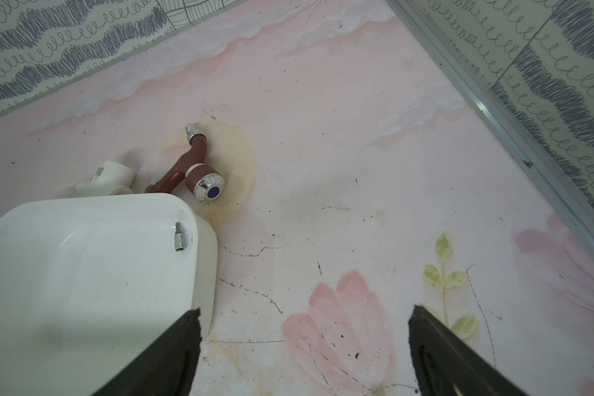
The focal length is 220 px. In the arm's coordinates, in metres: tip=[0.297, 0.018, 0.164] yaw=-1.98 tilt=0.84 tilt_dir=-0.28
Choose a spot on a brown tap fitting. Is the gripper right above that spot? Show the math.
Brown tap fitting: pixel (205, 182)
Spot straight below the gripper: (322, 299)
Offset right in the image ≈ -0.129 m
Offset up in the image ≈ 0.113 m
Image right, in the arm's axes = (cos(yaw), sin(yaw)) = (cos(-1.98), sin(-1.98)) = (-0.398, -0.917)
Image up, in the arm's axes = (-sin(yaw), cos(yaw)) = (0.917, -0.398)
Move = offset right × image right + offset up × image up = -0.129 × (-0.398, -0.917) + 0.113 × (0.917, -0.398) = (0.155, 0.073) m
New position = tip + move = (0.297, 0.018) + (0.155, 0.073) = (0.452, 0.091) m
Distance to move = √(0.155² + 0.073²) = 0.171 m
Lined up (within 0.02 m)? 0.171 ≥ 0.02, so no
